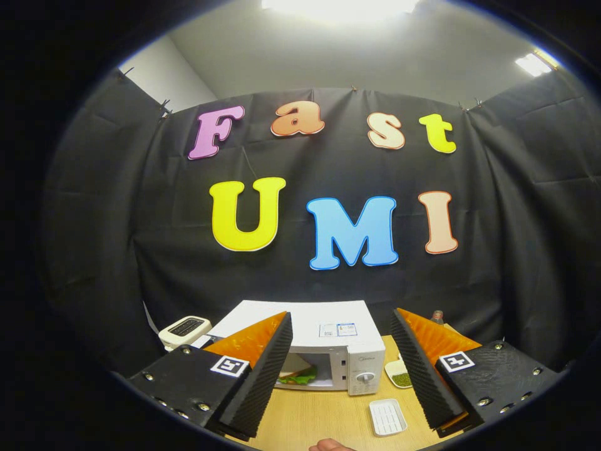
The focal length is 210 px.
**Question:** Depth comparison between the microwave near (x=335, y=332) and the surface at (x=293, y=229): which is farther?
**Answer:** surface at (x=293, y=229)

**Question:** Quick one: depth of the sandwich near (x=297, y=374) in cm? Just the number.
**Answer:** 42.5

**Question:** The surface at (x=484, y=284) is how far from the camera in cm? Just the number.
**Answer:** 60.4

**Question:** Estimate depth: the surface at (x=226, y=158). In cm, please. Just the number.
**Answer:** 75.1

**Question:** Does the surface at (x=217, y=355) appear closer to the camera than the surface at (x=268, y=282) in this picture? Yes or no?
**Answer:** Yes.

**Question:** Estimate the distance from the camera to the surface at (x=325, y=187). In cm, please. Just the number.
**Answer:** 75.1

